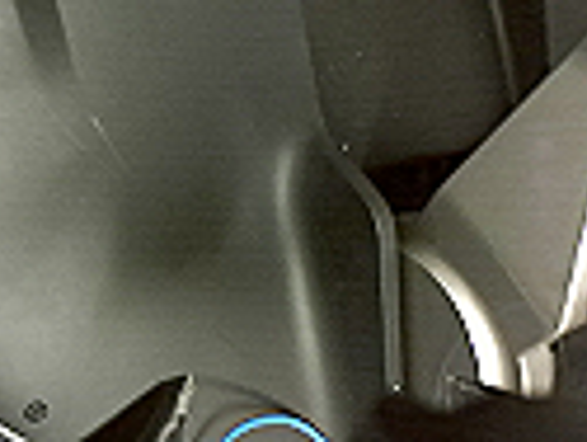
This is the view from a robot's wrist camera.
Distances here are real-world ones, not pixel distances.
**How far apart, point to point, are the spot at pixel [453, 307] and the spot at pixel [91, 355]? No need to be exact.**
Close to 18 centimeters.

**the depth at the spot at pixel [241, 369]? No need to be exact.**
Roughly 25 centimeters.

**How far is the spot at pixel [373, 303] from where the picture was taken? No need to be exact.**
Somewhere near 23 centimeters.

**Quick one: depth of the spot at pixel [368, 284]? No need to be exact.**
The depth is 23 centimeters.

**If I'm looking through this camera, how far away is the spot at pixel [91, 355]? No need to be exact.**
Somewhere near 20 centimeters.

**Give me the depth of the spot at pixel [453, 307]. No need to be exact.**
20 centimeters, roughly.

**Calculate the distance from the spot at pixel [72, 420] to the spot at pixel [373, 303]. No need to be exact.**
Roughly 17 centimeters.

